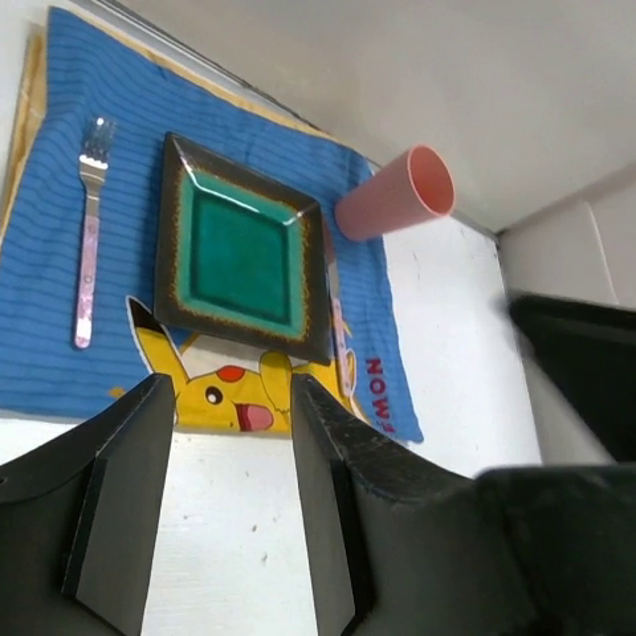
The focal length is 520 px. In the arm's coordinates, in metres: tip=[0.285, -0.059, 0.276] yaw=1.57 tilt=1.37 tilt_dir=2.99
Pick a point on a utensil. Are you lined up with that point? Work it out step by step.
Utensil: pixel (102, 129)
Going straight down, the gripper lands at: (6, 484)
Offset right in the picture: about 0.020 m
Offset up in the picture: about 0.306 m
Picture right, in the arm's axes = (cos(yaw), sin(yaw)) = (cos(1.57), sin(1.57)) = (0.001, 1.000)
Picture up, in the arm's axes = (-sin(yaw), cos(yaw)) = (-1.000, 0.001)
Move = offset right * picture right + offset up * picture up = 0.020 * (0.001, 1.000) + 0.306 * (-1.000, 0.001) = (-0.306, 0.020) m
Target = tip + move = (0.285, -0.059) + (-0.306, 0.020) = (-0.021, -0.039) m
Distance to move = sqrt((-0.306)^2 + 0.020^2) = 0.307 m
Lined up (within 0.02 m)? 0.307 >= 0.02, so no
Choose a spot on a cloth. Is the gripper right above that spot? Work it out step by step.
Cloth: pixel (28, 370)
Going straight down, the gripper lands at: (6, 484)
Offset right in the picture: about -0.001 m
Offset up in the picture: about 0.077 m
Picture right, in the arm's axes = (cos(yaw), sin(yaw)) = (cos(1.57), sin(1.57)) = (0.001, 1.000)
Picture up, in the arm's axes = (-sin(yaw), cos(yaw)) = (-1.000, 0.001)
Move = offset right * picture right + offset up * picture up = -0.001 * (0.001, 1.000) + 0.077 * (-1.000, 0.001) = (-0.077, -0.001) m
Target = tip + move = (0.285, -0.059) + (-0.077, -0.001) = (0.208, -0.060) m
Distance to move = sqrt((-0.077)^2 + (-0.001)^2) = 0.077 m
Lined up (within 0.02 m)? 0.077 >= 0.02, so no
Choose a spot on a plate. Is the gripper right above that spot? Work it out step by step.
Plate: pixel (240, 241)
Going straight down, the gripper lands at: (6, 484)
Offset right in the picture: about 0.181 m
Offset up in the picture: about 0.255 m
Picture right, in the arm's axes = (cos(yaw), sin(yaw)) = (cos(1.57), sin(1.57)) = (0.001, 1.000)
Picture up, in the arm's axes = (-sin(yaw), cos(yaw)) = (-1.000, 0.001)
Move = offset right * picture right + offset up * picture up = 0.181 * (0.001, 1.000) + 0.255 * (-1.000, 0.001) = (-0.255, 0.181) m
Target = tip + move = (0.285, -0.059) + (-0.255, 0.181) = (0.030, 0.122) m
Distance to move = sqrt((-0.255)^2 + 0.181^2) = 0.313 m
Lined up (within 0.02 m)? 0.313 >= 0.02, so no
